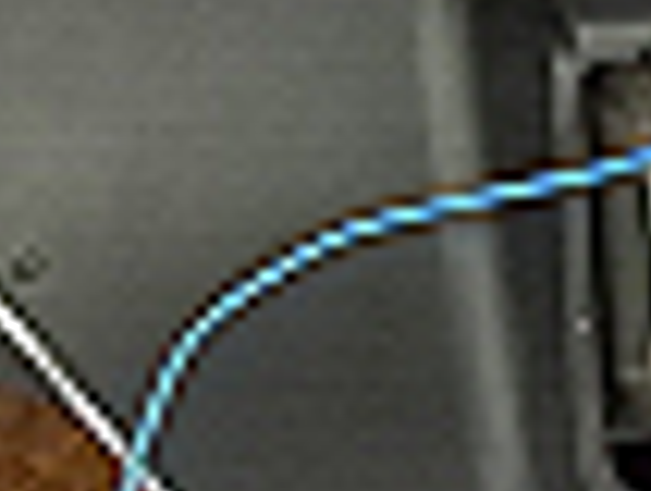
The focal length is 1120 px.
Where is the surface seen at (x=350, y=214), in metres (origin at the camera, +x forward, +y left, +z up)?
(0.425, -0.010, 0.012)

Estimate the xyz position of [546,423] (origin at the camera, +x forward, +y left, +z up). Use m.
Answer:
(0.425, -0.084, -0.068)

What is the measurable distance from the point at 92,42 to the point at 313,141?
8.4 cm

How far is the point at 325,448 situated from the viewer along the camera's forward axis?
426mm

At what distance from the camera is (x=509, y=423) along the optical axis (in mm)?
427

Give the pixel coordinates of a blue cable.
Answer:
[472,202]

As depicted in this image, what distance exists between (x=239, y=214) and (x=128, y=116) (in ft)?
0.17

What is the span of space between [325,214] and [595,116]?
0.11 m

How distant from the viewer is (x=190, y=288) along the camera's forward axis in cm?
42.4

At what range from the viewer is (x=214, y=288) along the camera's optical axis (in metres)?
0.42

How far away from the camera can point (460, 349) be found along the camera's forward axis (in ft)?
1.40

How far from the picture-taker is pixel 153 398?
1.295 feet

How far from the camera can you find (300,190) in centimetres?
42.5

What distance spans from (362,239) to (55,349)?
0.357 feet

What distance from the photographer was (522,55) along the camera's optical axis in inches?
15.76
